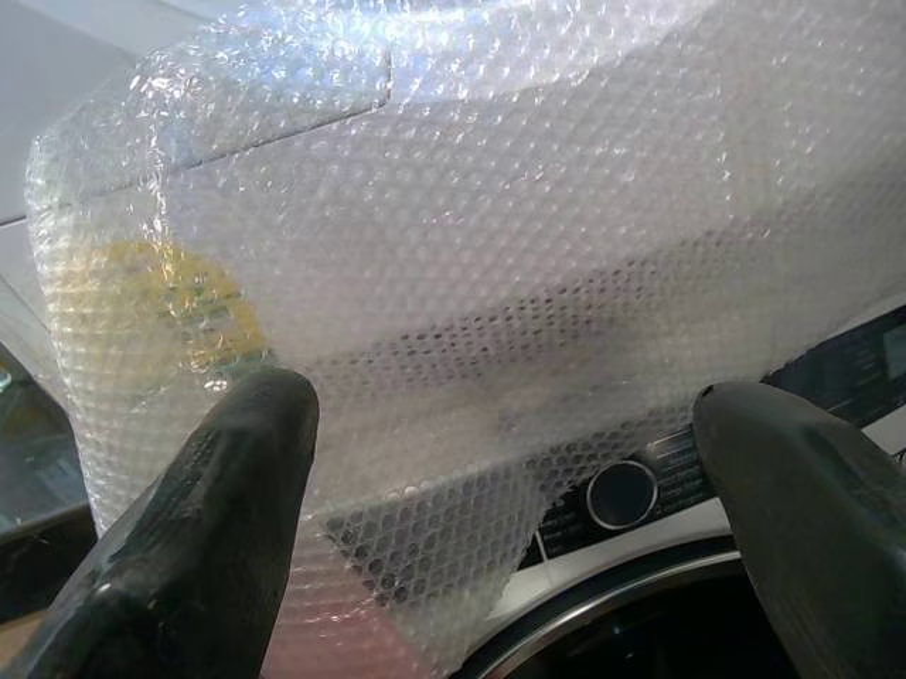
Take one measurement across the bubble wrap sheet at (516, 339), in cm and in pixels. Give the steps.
Actual size: about 39.5 cm
Edges: (54, 339), (818, 339)
Apparent size = 818 - 54 = 764 px
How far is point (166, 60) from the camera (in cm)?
19.3
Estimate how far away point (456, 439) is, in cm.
30.1
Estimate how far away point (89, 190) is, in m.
0.20
